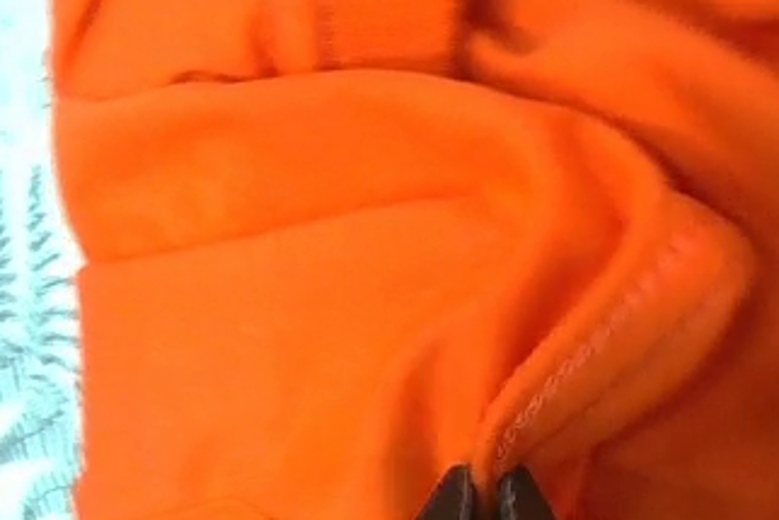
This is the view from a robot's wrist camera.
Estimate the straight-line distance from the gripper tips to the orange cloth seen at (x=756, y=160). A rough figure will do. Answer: 6 centimetres.
